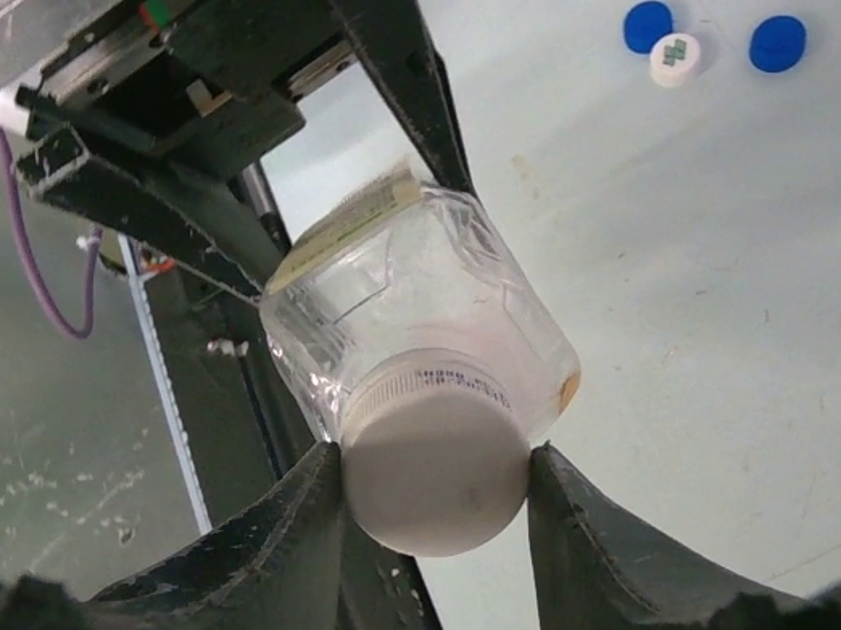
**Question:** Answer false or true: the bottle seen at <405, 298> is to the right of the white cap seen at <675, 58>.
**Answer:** False.

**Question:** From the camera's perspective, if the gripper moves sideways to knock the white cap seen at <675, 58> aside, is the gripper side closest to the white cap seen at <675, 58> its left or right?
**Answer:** Right.

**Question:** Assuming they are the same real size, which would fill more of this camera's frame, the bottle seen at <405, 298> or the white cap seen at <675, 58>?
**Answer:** The bottle.

